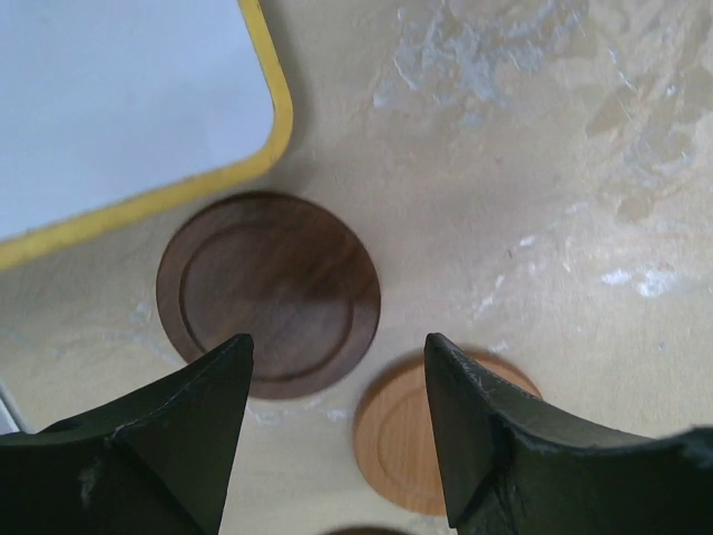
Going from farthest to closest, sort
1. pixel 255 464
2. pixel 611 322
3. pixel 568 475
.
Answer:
1. pixel 255 464
2. pixel 611 322
3. pixel 568 475

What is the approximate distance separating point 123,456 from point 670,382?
8.70 inches

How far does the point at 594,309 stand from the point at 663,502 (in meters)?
0.16

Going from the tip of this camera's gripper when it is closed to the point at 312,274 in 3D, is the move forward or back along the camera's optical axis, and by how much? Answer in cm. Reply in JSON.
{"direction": "forward", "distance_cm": 2.3}

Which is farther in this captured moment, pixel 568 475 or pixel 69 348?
pixel 69 348

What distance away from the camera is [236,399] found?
0.13 meters

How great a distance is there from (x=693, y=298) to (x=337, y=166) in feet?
0.52

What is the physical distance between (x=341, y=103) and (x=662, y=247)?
0.14 metres

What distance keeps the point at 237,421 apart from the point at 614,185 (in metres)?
0.16

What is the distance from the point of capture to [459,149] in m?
0.16

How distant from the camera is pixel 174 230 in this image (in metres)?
0.17

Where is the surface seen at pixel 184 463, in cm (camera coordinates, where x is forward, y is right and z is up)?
(8.9, -3.7, -4.0)

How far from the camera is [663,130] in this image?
0.16 metres

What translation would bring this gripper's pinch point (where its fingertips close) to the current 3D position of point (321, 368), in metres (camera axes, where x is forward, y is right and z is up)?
(0.036, -0.009, -0.016)

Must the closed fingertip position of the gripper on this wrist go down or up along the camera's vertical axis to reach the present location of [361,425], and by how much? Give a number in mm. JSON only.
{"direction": "down", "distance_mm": 44}

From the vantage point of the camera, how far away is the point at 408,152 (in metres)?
0.16

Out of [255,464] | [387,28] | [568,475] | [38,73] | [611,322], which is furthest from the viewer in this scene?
[255,464]

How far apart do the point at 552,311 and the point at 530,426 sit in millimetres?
124

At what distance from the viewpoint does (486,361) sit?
18.4cm

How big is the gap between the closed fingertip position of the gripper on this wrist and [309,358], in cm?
4.0

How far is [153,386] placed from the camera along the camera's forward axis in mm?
97

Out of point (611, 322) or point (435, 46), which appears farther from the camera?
point (611, 322)

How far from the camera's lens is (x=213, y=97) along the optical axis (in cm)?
11.8

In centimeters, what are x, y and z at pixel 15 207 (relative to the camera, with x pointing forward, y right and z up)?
(9.7, -7.9, 1.4)

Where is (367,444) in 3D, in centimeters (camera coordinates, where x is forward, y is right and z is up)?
(19.7, 0.2, -7.9)

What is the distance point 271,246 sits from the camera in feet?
0.55

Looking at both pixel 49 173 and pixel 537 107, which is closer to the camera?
pixel 49 173
